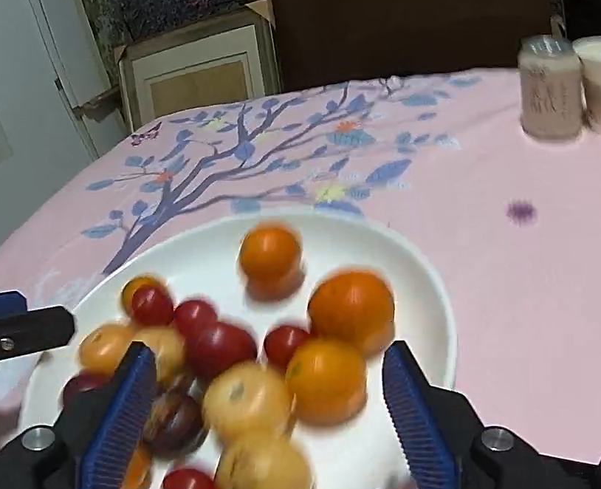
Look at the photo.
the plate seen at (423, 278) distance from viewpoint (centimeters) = 25
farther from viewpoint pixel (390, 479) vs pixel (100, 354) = pixel (100, 354)
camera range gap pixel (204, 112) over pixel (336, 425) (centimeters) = 50
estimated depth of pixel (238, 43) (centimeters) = 134
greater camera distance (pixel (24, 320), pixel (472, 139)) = pixel (472, 139)
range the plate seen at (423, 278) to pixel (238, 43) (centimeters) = 130
